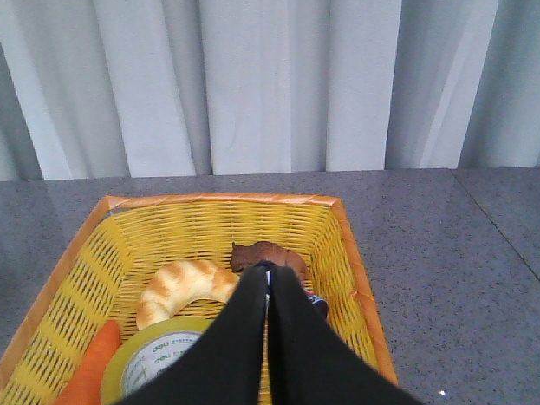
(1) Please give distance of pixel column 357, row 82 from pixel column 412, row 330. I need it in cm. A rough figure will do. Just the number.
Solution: 34
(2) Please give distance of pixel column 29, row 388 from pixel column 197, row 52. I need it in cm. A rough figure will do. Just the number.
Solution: 45
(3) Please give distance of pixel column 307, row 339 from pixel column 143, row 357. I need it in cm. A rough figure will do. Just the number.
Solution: 30
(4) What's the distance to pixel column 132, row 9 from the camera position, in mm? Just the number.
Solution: 535
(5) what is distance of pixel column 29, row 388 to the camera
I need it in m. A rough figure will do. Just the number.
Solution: 0.33
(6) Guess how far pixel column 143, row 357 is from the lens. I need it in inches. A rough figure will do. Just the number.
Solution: 14
